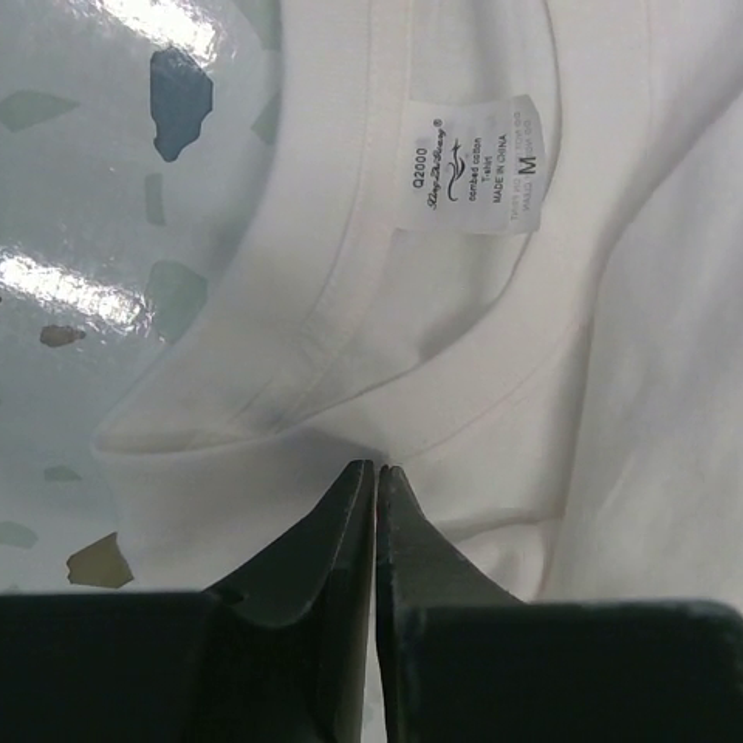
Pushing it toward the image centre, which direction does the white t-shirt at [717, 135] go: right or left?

Left

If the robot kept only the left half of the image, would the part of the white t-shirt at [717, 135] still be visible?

No

